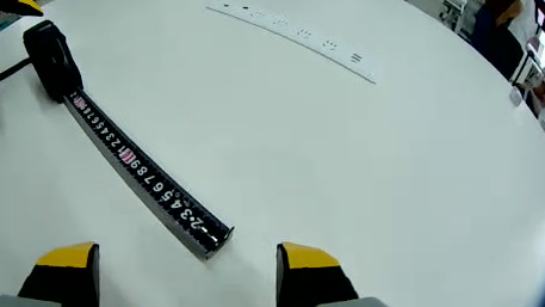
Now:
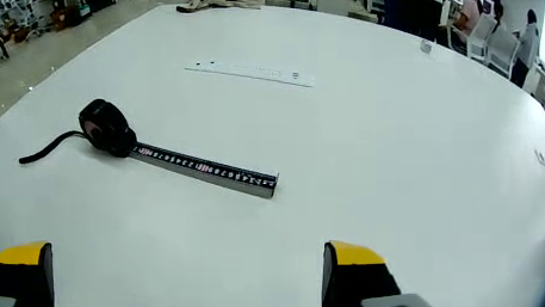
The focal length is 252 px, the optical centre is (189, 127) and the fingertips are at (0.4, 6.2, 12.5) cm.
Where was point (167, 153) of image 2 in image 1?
[99, 114]
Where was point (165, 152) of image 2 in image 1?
[98, 112]
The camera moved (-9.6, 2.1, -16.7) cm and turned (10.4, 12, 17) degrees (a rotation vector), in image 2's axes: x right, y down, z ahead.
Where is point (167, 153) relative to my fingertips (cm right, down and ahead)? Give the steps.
Same point in image 1: (99, 114)
Lens distortion: small
With the camera's turn undone = (99, 114) rotated by (-10.4, -12, -17) degrees = (39, 199)
Disparity in x = 39 - 167 = -128 px
Pixels from centre = 39 - 189 = -150 px
Depth = (focal length * move right - pixels from centre * move ahead) / disparity = (252 * (-9.6) - (-150) * (-16.7)) / (-128) = (-2419.2 - 2505) / (-128) = -4924.2 / (-128) = 38.5 cm
Right of the camera = (x - centre x) * depth / focal length = (167 - 189) * 38.5 / 252 = -3.4 cm
Down from the camera = (y - centre y) * depth / focal length = (153 - 127) * 38.5 / 252 = 4.0 cm
From the fingertips = (right, down, depth) - fingertips = (-3.4, 4.0, 38.5) - (0.4, 6.2, 12.5) = (-3.8, -2.2, 26.0) cm
Would the fingertips close on that exact spot? no
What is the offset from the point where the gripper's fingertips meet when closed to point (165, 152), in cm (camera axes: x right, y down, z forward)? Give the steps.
Same point in image 1: (98, 112)
Lens distortion: small
With the camera's turn undone = (98, 112) rotated by (-10.4, -12, -17) degrees = (38, 198)
Disparity in x = 38 - 165 = -127 px
Pixels from centre = 38 - 189 = -151 px
Depth = (focal length * move right - pixels from centre * move ahead) / disparity = (252 * (-9.6) - (-151) * (-16.7)) / (-127) = (-2419.2 - 2521.7) / (-127) = -4940.9 / (-127) = 38.9 cm
Right of the camera = (x - centre x) * depth / focal length = (165 - 189) * 38.9 / 252 = -3.7 cm
Down from the camera = (y - centre y) * depth / focal length = (152 - 127) * 38.9 / 252 = 3.9 cm
From the fingertips = (right, down, depth) - fingertips = (-3.7, 3.9, 38.9) - (0.4, 6.2, 12.5) = (-4.1, -2.3, 26.4) cm
Would the fingertips close on that exact spot? no
